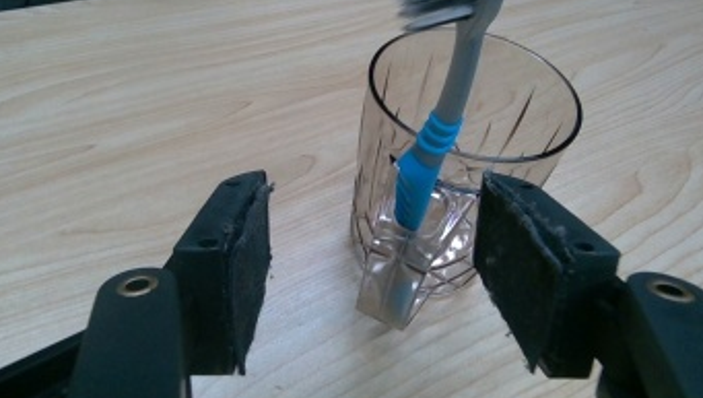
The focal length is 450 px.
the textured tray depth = No textured tray visible
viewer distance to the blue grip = 114 millimeters
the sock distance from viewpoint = Not visible
